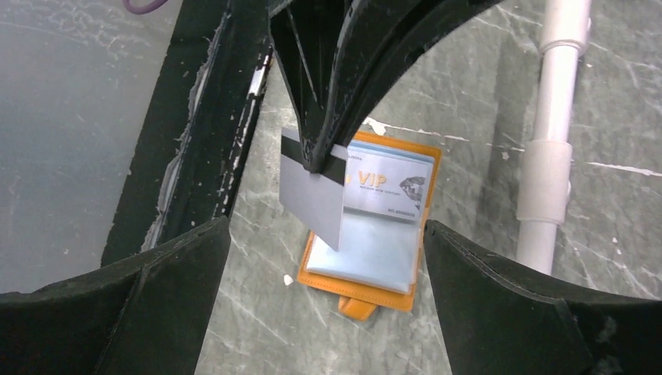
Operator: The card holder @ (366,273), left of the hand or right of it?
Robot: Going by the photo, right.
Operator: What side-to-side motion aligns the claw with the orange cover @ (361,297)?
Robot: Probably 27mm to the right.
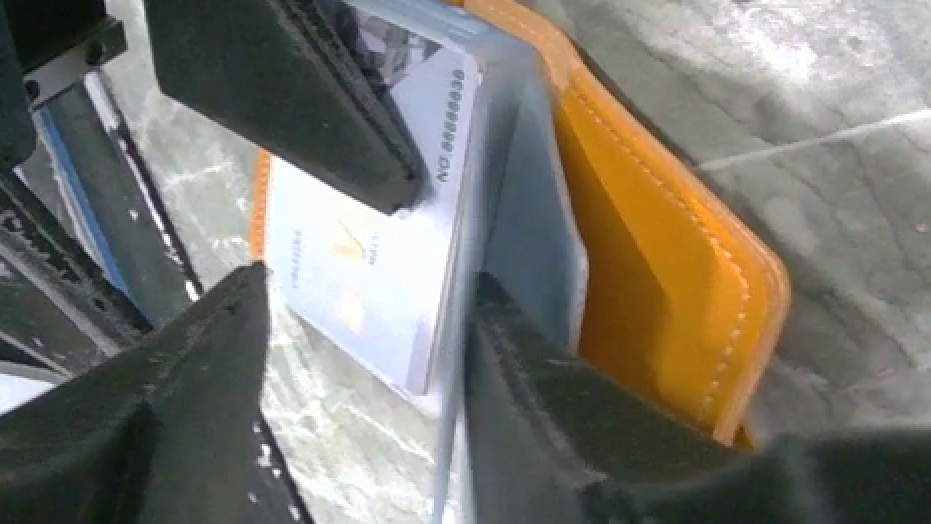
Operator: The orange cover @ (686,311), left of the hand or right of it?
Robot: Going by the photo, right.
